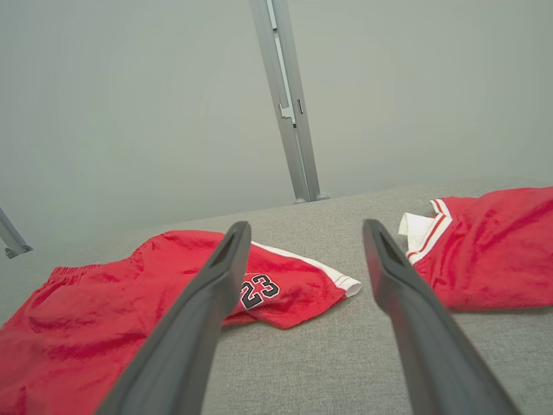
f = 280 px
The distance from the camera to the surface at x=20, y=121 minus the distance to the surface at x=286, y=300 comes out to 54.4 cm.
The distance from the camera to the surface at x=185, y=179 minus the distance to the surface at x=161, y=55 comes out to 14.1 cm.
The distance from the camera to the surface at x=404, y=74 minus the distance to the surface at x=65, y=377 comes out to 39.3 cm.
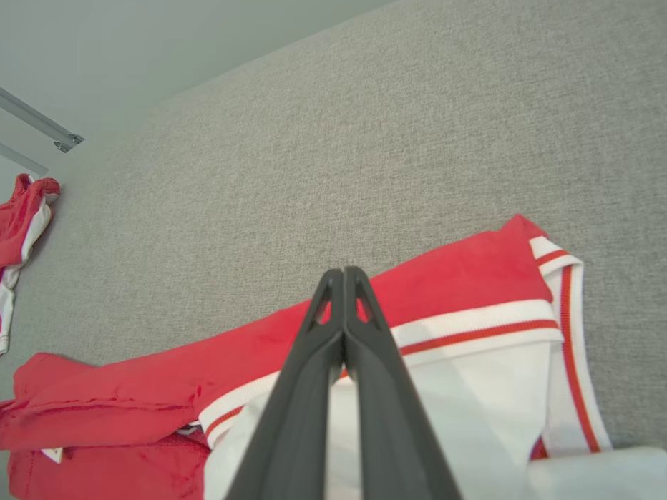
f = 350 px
The distance from the camera to the surface at x=101, y=157 minus the distance to the surface at x=452, y=358 comes out to 30.3 cm.
The distance from the camera to the surface at x=208, y=154 minus the distance to the surface at x=543, y=453 comes out to 18.2 cm.
The distance from the camera to the surface at x=247, y=384 minus the distance to the surface at x=460, y=453 comes out to 4.0 cm.
